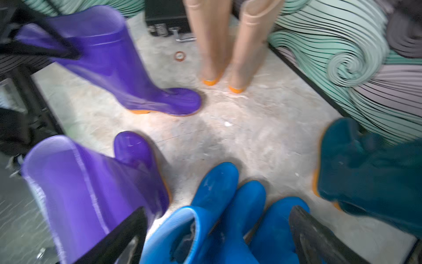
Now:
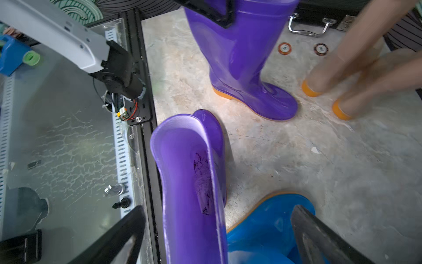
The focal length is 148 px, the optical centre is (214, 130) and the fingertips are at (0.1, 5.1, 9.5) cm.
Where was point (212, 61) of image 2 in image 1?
[108, 88]
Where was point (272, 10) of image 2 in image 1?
[111, 37]
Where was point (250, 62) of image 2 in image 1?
[135, 77]
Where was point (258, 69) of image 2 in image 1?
[146, 80]
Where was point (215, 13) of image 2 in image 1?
[55, 51]
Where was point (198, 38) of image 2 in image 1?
[81, 74]
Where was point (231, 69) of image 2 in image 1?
[125, 89]
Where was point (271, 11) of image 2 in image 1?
[112, 39]
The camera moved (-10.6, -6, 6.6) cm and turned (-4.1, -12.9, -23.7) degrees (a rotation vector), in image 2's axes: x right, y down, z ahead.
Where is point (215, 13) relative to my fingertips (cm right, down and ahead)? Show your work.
In image 1: (55, 51)
Lens distortion: small
Without the rotation = (55, 51) rotated by (4.1, 12.9, 23.7) degrees = (146, 6)
Shift in x = 146 − 215 = -69 px
Pixels from centre = 146 − 214 = -68 px
Depth = (focal length × move right − pixels from centre × move ahead) ÷ shift = (148 × (-10.6) − (-68) × 6.6) ÷ (-69) = (-1568.8 − (-448.8)) ÷ (-69) = -1120 ÷ (-69) = 16.2 cm
Right of the camera ≈ 0.1 cm
Down from the camera ≈ -11.9 cm
From the fingertips = (right, down, depth) − fingertips = (0.1, -11.9, 16.2) − (0.1, 5.1, 9.5) = (0.0, -17.0, 6.7) cm
Between the fingers? no
